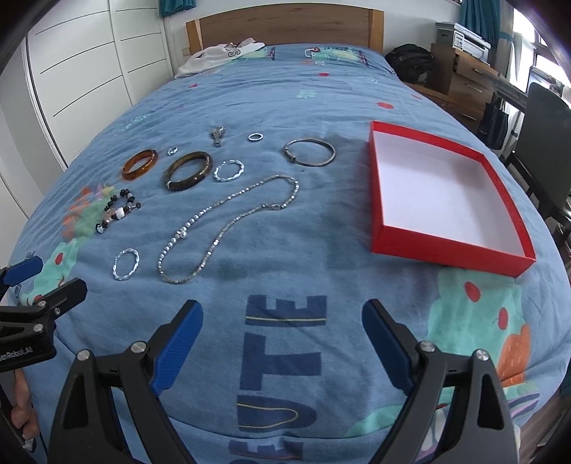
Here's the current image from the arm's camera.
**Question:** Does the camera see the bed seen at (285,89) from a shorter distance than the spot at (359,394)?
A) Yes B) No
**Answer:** B) No

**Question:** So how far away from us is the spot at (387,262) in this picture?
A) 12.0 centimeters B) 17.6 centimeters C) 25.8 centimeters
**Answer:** B) 17.6 centimeters

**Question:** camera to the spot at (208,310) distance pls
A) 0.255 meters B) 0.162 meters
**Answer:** B) 0.162 meters

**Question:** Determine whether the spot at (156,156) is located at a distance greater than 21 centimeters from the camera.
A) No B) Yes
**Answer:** B) Yes

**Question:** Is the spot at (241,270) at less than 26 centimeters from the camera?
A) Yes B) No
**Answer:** A) Yes

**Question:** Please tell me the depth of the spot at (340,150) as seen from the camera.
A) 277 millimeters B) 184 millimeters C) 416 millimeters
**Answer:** A) 277 millimeters

